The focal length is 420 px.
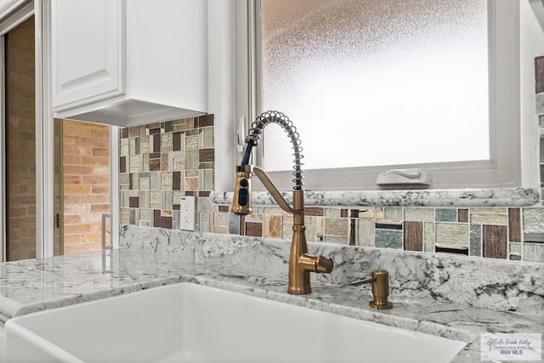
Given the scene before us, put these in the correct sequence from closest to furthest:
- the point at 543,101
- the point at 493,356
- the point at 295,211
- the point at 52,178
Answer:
the point at 493,356 < the point at 543,101 < the point at 295,211 < the point at 52,178

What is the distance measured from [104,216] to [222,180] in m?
1.01

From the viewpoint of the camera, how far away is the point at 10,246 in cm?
256

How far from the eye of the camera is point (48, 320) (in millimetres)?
884

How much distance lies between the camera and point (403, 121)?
1121mm

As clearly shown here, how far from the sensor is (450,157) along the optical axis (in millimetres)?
1042

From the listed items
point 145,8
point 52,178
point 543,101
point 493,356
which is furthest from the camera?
point 52,178

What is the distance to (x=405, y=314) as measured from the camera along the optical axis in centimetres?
81

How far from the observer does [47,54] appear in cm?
213

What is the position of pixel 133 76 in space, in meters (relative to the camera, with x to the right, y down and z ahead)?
(-0.40, -0.31, 1.22)

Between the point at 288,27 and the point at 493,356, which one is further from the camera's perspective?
the point at 288,27

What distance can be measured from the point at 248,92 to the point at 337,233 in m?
0.61

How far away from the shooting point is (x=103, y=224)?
212cm

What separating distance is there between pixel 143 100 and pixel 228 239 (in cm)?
50

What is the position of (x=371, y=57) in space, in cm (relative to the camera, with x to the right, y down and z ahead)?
(28, -35, 118)

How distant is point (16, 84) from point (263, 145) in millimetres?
1920

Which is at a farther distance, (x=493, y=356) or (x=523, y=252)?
(x=523, y=252)

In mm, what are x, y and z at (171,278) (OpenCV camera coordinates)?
(-278, 267, 1151)

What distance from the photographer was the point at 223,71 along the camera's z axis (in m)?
1.41

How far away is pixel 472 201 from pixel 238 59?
3.00 feet

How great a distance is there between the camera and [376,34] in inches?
46.0

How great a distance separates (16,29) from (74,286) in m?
2.14

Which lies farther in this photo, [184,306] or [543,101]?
[184,306]
